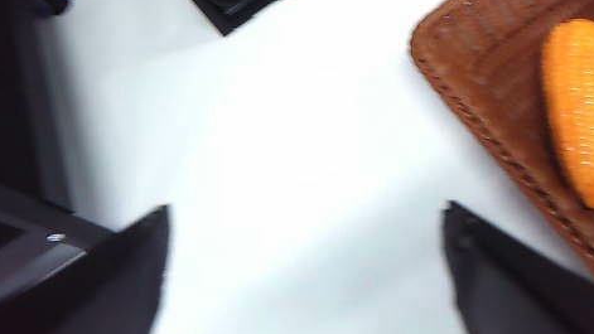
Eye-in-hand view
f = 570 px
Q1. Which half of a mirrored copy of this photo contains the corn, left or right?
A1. left

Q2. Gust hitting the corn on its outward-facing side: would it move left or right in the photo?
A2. left

